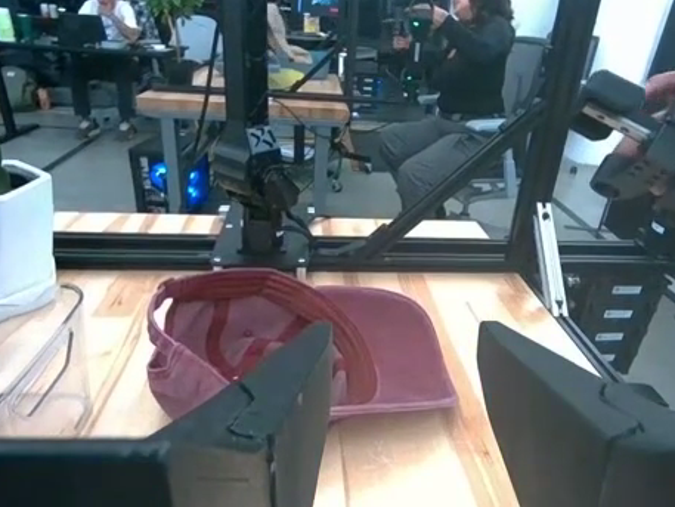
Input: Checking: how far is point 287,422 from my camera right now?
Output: 66 mm
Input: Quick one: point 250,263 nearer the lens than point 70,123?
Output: yes
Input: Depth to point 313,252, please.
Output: 667 mm
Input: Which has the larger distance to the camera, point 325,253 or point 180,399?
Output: point 325,253
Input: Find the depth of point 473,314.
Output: 578 mm
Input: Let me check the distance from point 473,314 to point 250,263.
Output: 287 mm
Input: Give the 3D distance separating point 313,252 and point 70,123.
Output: 4401 mm
